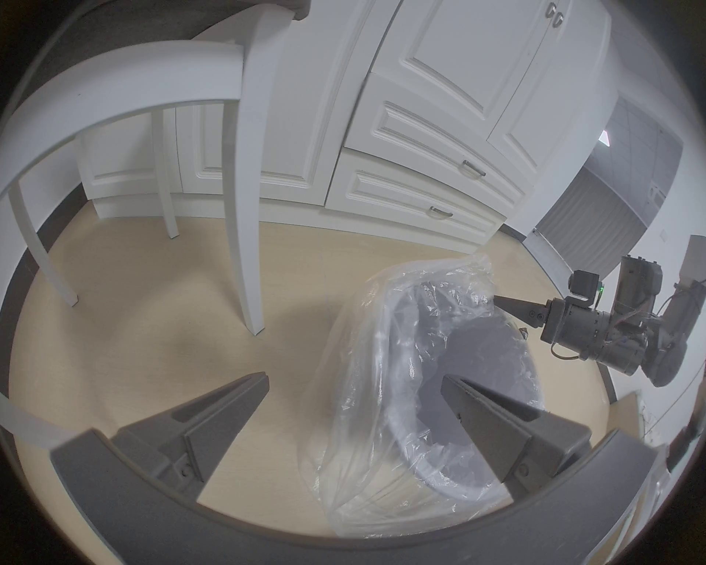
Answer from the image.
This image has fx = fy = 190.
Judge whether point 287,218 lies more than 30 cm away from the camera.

yes

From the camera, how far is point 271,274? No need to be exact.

approx. 43 cm

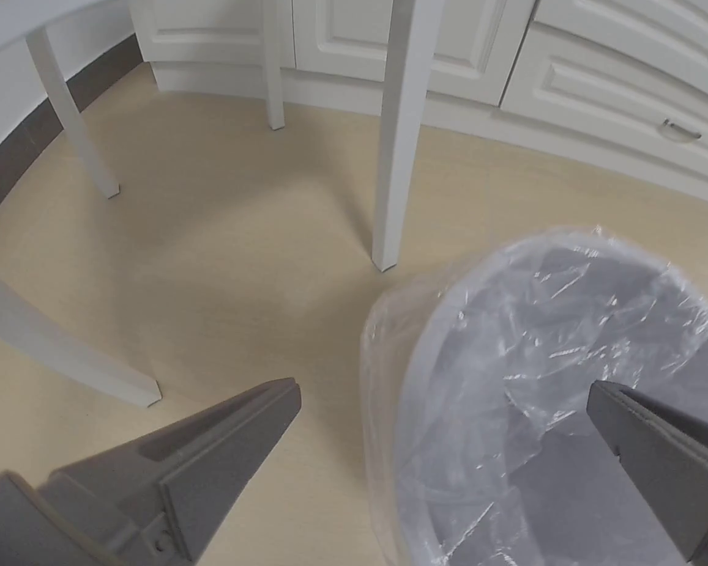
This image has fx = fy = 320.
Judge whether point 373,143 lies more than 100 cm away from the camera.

no

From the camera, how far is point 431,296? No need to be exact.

approx. 16 cm

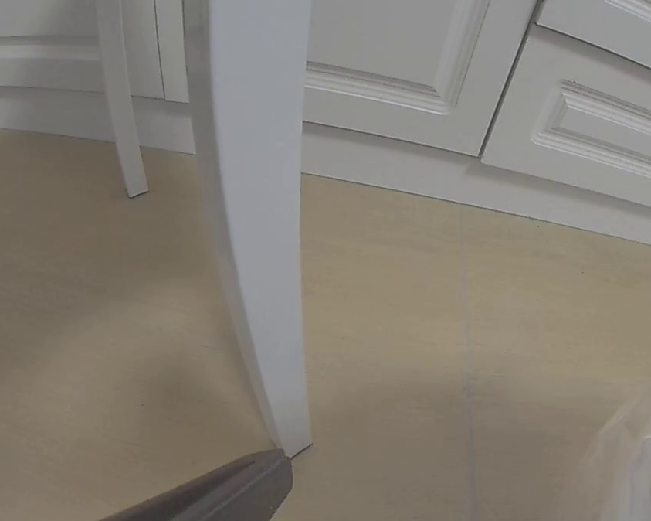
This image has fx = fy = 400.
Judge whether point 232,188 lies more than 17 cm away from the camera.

no

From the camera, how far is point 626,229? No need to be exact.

approx. 49 cm

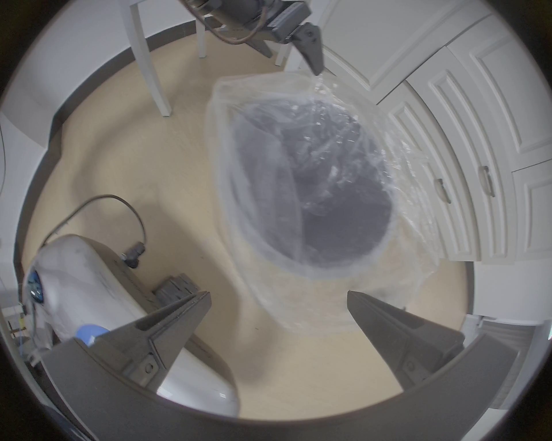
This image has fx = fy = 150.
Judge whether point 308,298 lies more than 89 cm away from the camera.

no

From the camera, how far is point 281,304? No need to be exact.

approx. 35 cm

